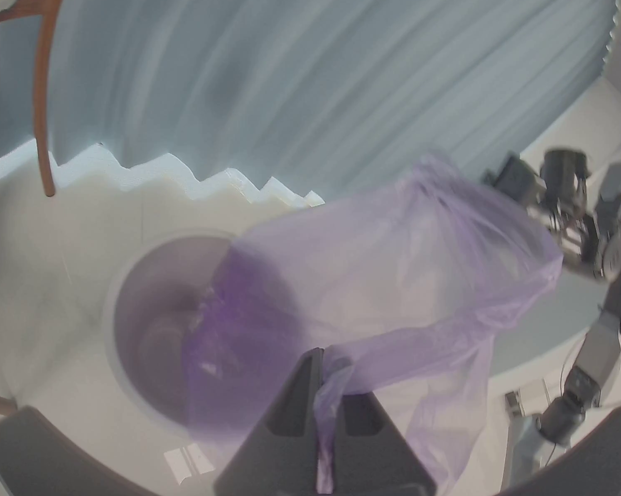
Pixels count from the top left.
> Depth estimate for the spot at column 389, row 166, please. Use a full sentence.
Measured from the camera, the spot at column 389, row 166 is 872 millimeters away.
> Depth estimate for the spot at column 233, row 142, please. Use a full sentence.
Measured from the camera, the spot at column 233, row 142 is 531 millimeters away.
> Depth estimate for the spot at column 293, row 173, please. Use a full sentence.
Measured from the camera, the spot at column 293, row 173 is 746 millimeters away.
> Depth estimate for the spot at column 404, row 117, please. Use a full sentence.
Measured from the camera, the spot at column 404, row 117 is 648 millimeters away.
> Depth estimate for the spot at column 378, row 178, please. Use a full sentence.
Measured from the camera, the spot at column 378, row 178 is 912 millimeters away.
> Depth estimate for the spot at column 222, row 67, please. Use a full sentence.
Measured from the camera, the spot at column 222, row 67 is 349 millimeters away.
